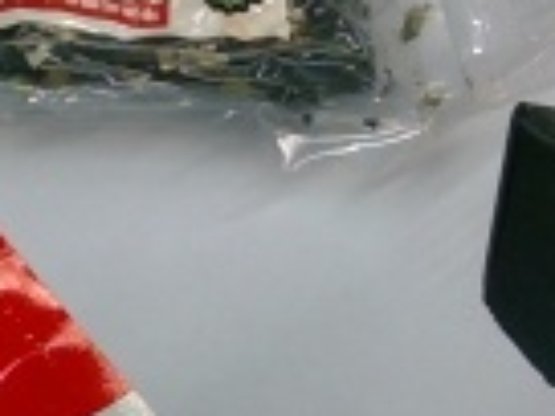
### Judging from the image, how far is the point at (87, 397) from the point at (385, 405) in centimetres? Use a full sentence.
The segment joining the point at (87, 397) and the point at (385, 405) has a length of 6.6 cm.

### Say whether the point at (136, 405) is located less than 11 cm from the camera that shot this.
No

### What's the range from the camera to the point at (295, 169) in centimetres? Use a full sentence.
The camera sees the point at (295, 169) at a depth of 24.5 cm.

### How far apart are the point at (295, 169) and the point at (63, 75) in real space, point to point in centimetres? Use a full sentence.
Measured point to point, the point at (295, 169) and the point at (63, 75) are 6.8 cm apart.

### What's the depth of the point at (385, 405) in this frame in centimetres? Use a full sentence.
Relative to the camera, the point at (385, 405) sits at a depth of 20.3 cm.

### Estimate how far from the lens the point at (38, 59) is. (Unit: centimetres) Use a full sentence.
From the lens, the point at (38, 59) is about 23.4 cm away.

### What's the 3D distance the point at (38, 59) to the point at (136, 405) in centimetres? Use a full sentence.
Going straight from the point at (38, 59) to the point at (136, 405) covers 10.0 cm.

### State how much farther from the camera the point at (446, 46) is than the point at (87, 397). (Unit: centimetres) Use a full sentence.
The point at (446, 46) is more remote from the camera than the point at (87, 397) by 7.5 cm.

